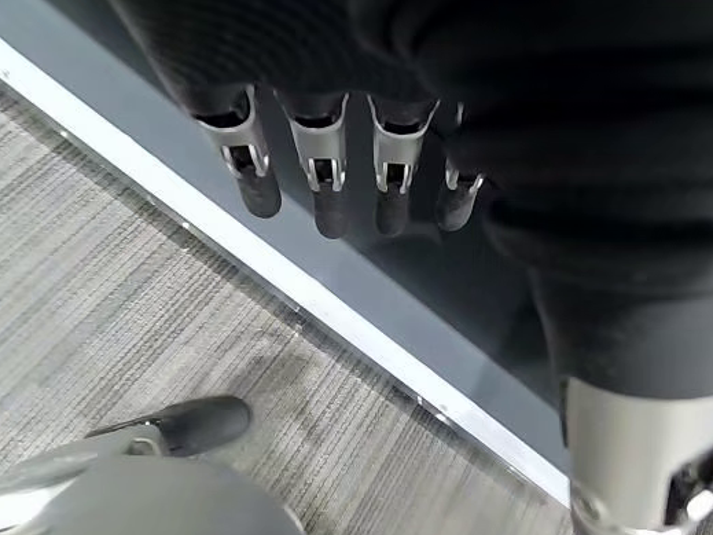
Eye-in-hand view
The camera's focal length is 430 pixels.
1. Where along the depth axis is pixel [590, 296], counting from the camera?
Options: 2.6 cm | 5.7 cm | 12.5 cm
5.7 cm
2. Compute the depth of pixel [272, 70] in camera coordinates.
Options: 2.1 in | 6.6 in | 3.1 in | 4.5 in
3.1 in
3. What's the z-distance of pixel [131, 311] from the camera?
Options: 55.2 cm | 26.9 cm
55.2 cm
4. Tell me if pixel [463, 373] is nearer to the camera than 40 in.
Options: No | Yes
Yes
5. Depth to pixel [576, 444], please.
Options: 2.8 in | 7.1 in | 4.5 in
2.8 in
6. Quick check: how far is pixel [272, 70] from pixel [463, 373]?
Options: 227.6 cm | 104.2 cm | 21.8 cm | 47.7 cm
47.7 cm
